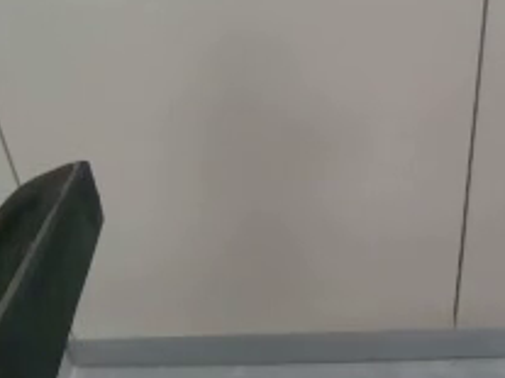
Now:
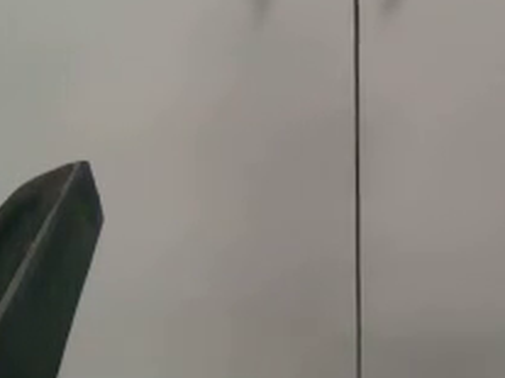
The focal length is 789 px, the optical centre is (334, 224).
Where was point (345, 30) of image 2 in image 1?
out of view
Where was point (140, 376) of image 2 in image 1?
[257, 306]
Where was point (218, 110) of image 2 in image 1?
[359, 46]
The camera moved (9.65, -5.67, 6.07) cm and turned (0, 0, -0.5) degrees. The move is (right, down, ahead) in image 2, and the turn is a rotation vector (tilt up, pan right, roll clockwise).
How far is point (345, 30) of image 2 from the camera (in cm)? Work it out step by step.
Same point in image 1: out of view, so can't triangulate
Depth ≈ 48.3 cm
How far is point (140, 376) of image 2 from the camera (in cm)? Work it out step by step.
Same point in image 1: (257, 306)
Lens distortion: small
Without the rotation = (257, 306) rotated by (0, 0, 0.5) degrees = (256, 305)
Shift in x = 256 - 140 = 116 px
Pixels from centre = 256 - 334 = -78 px
Depth = (focal length * move right - pixels from centre * move ahead) / shift = (789 * 9.65 - (-78) * 6.07) / 116 = (7613.85 - (-473.46)) / 116 = 8087.31 / 116 = 69.7 cm
